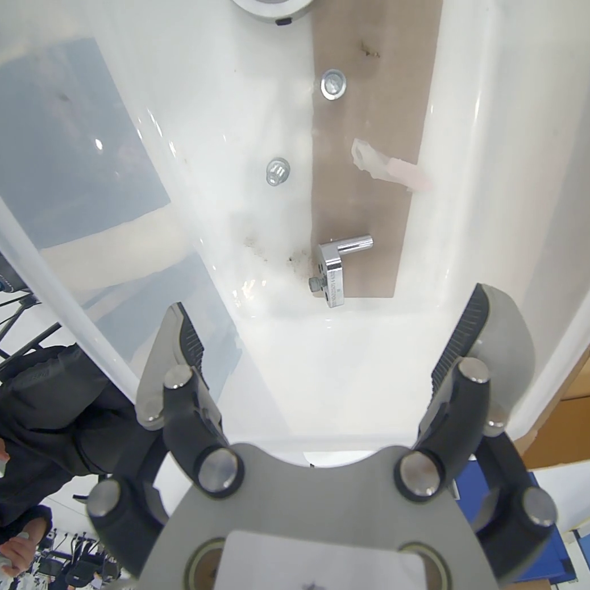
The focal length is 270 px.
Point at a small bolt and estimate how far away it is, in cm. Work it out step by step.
Pixel: (277, 171)
Edges: (278, 157), (278, 185)
Span in the image = 185 - 157 = 28 px
Physical span: about 1.5 cm
Distance = focal length * physical span / span in the image = 270 * 1.5 / 28 = 14.5 cm
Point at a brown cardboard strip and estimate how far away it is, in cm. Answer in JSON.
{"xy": [375, 33], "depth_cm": 12.0}
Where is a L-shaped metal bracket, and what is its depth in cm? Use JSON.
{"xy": [336, 270], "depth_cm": 17.1}
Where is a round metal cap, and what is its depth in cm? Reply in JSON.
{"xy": [333, 83], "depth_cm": 13.2}
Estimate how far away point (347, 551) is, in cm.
4.6
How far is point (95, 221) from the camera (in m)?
0.107
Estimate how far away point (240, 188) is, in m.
0.163
